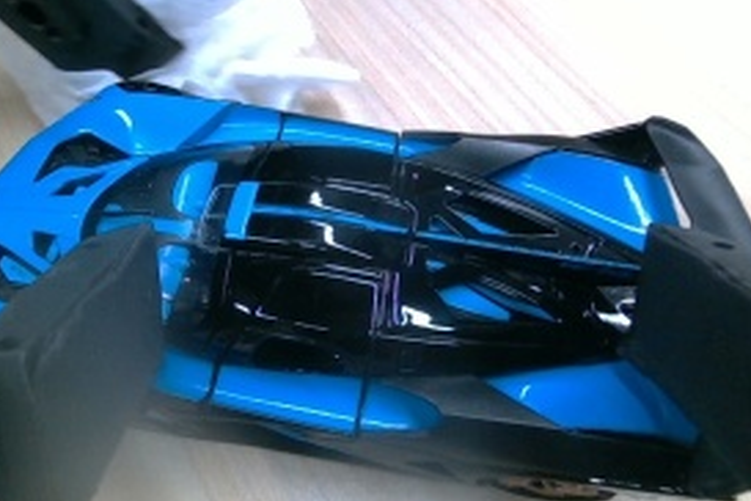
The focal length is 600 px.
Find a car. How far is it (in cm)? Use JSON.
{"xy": [353, 265], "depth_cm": 9.9}
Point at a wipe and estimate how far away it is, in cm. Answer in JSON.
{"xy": [229, 17], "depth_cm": 14.0}
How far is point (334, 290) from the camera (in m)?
0.098
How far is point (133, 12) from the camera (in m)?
0.129
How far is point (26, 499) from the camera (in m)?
0.062
